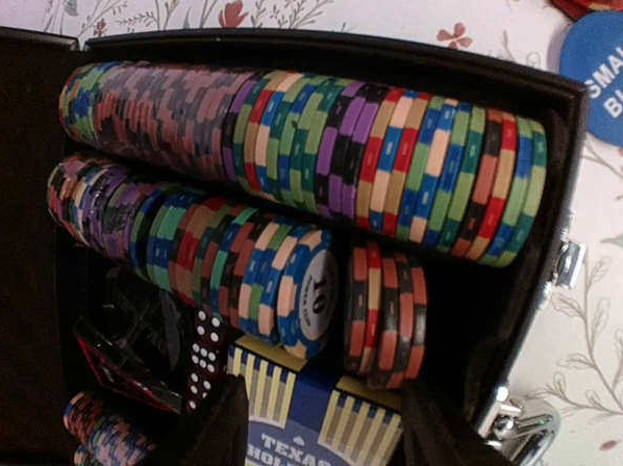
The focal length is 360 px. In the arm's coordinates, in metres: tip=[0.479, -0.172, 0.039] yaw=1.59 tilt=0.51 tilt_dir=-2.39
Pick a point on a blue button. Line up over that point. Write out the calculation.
Blue button: pixel (611, 52)
Where the gripper would land: (336, 374)
Offset right in the picture ≈ 0.091 m
Offset up in the picture ≈ 0.105 m
Picture right, in the arm's axes = (cos(yaw), sin(yaw)) = (cos(1.59), sin(1.59)) = (-0.019, 1.000)
Picture up, in the arm's axes = (-sin(yaw), cos(yaw)) = (-1.000, -0.019)
Move = offset right × picture right + offset up × picture up = 0.091 × (-0.019, 1.000) + 0.105 × (-1.000, -0.019) = (-0.107, 0.089) m
Goal = tip + move = (0.479, -0.172) + (-0.107, 0.089) = (0.372, -0.083) m
Distance to move = √((-0.107)² + 0.089²) = 0.139 m
Lined up already (within 0.02 m)? 0.139 ≥ 0.02, so no
